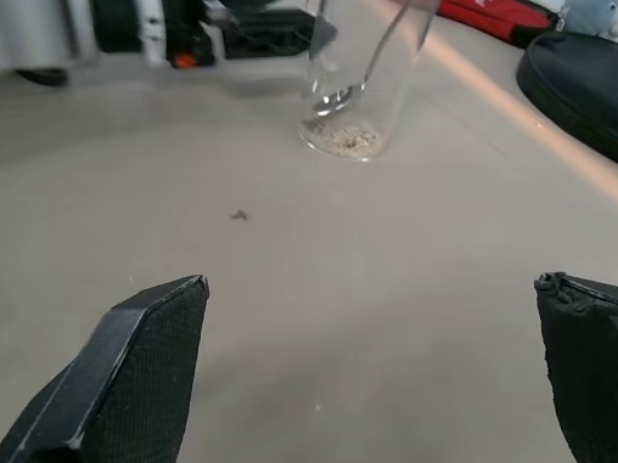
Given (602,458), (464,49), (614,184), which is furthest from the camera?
(464,49)

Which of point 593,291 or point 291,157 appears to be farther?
point 291,157

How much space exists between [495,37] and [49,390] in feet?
1.910

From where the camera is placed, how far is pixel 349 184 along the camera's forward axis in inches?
11.34

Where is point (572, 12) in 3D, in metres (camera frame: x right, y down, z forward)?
(0.293, -0.243, 0.525)

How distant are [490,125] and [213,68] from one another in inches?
8.63

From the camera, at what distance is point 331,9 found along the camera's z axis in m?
0.267

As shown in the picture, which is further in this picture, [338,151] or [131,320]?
[338,151]

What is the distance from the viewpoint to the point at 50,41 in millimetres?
265

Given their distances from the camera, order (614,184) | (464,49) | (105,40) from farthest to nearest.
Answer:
(464,49), (614,184), (105,40)

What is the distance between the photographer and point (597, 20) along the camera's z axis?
0.510 meters

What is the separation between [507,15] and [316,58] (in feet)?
1.143

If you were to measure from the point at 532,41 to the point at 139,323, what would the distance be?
518 millimetres

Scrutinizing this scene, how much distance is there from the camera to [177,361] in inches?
3.26

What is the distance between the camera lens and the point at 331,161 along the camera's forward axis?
301 millimetres

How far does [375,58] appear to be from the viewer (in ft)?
0.880

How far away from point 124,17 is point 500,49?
39.5 centimetres

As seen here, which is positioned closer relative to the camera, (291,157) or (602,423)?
(602,423)

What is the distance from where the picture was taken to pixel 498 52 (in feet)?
1.643

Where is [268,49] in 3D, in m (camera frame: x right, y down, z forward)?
(-0.026, -0.117, 0.312)

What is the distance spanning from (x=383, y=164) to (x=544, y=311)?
224mm

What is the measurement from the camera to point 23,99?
0.286 metres

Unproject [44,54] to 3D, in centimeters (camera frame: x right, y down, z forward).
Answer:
(-14.3, -9.6, 26.6)
